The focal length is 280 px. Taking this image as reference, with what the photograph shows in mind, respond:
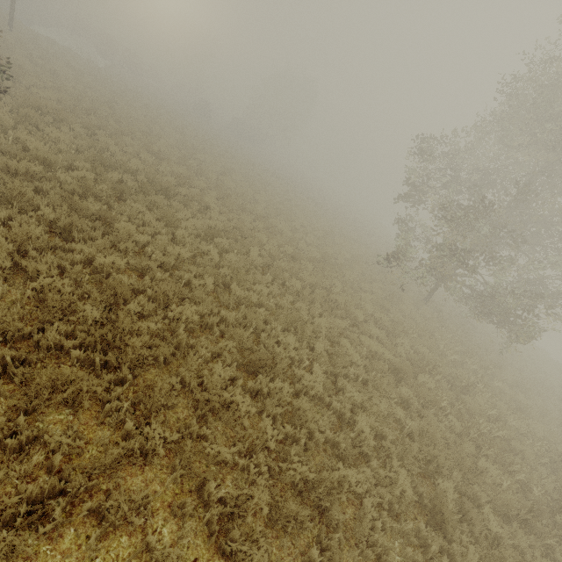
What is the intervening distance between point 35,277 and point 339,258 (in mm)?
14248

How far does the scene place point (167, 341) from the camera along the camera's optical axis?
5055mm

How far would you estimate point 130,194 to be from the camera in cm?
1009

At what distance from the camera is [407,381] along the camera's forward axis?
29.3 feet

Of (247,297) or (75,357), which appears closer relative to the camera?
(75,357)

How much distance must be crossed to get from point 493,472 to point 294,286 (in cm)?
728

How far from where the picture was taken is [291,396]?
20.7ft

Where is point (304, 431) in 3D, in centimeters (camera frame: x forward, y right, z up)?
(520, 43, -278)

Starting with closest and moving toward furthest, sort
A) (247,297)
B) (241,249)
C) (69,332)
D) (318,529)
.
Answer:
(318,529)
(69,332)
(247,297)
(241,249)

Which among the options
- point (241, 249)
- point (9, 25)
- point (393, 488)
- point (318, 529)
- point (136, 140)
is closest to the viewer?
point (318, 529)

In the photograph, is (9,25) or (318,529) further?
(9,25)

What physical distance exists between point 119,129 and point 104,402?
52.0 feet

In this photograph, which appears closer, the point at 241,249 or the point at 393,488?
the point at 393,488

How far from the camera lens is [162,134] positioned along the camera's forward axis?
1936 cm

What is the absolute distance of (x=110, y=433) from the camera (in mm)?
3928

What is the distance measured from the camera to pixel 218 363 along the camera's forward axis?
5645mm

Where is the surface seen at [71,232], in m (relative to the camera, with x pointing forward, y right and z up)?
(6.55, -4.88, 1.14)

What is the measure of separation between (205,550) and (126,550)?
0.92m

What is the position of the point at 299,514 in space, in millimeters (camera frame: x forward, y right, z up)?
(3816, 244, -3166)

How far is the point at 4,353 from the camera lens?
380 centimetres

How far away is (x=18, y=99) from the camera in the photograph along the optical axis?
11.4 meters

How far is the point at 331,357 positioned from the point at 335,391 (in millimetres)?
1606
